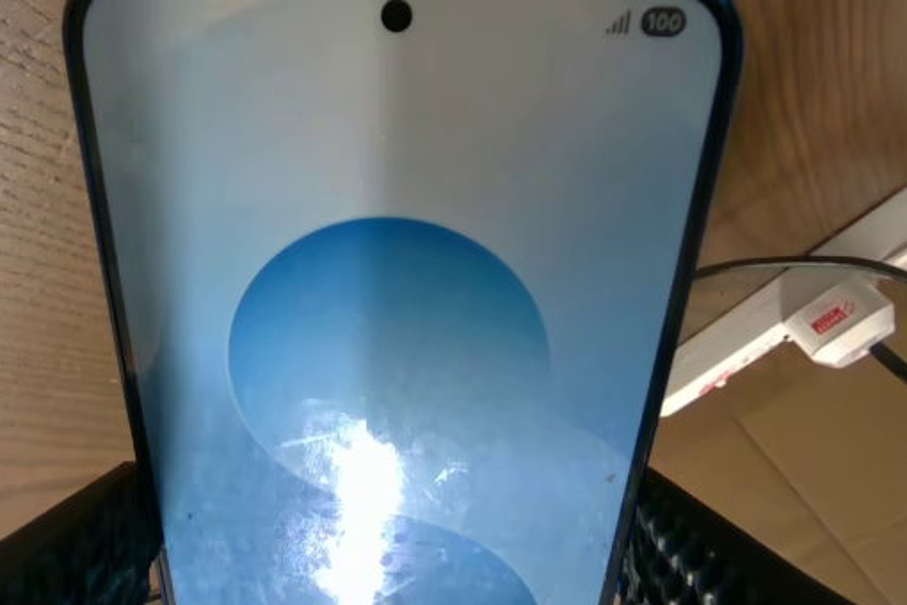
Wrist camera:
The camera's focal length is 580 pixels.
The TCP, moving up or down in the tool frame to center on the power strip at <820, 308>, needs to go 84 millimeters down.
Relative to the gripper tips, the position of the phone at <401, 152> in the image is higher.
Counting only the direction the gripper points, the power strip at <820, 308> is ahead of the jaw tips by 227 millimeters.
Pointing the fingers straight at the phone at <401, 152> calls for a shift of 2 millimeters right and 57 millimeters up.
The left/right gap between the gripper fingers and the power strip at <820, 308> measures 252 millimeters right.
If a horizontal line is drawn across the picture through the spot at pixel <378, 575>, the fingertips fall above it.
